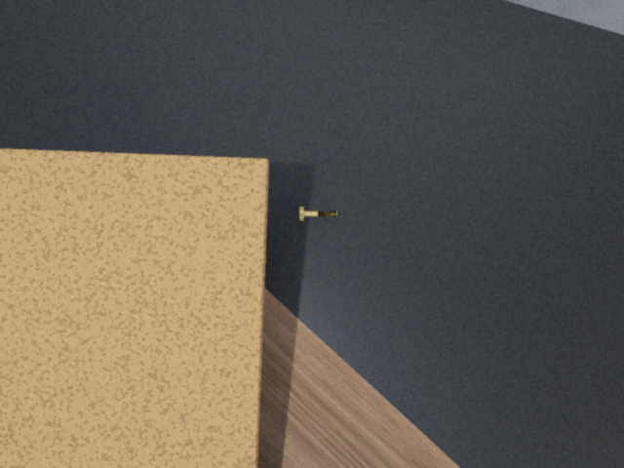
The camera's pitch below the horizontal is 78 degrees.
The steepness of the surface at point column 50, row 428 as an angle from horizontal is 13 degrees.
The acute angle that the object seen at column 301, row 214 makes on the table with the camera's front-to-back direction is 88 degrees.
